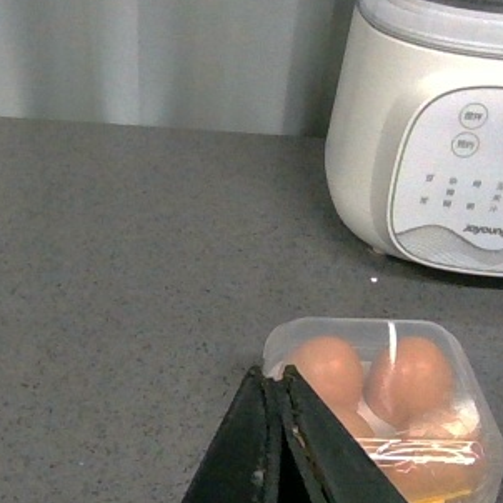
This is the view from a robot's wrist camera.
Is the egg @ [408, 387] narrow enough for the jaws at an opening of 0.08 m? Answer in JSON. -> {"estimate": true}
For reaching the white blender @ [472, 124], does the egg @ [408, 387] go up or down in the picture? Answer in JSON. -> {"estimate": "up"}
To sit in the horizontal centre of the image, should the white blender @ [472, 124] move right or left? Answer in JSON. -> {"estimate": "left"}
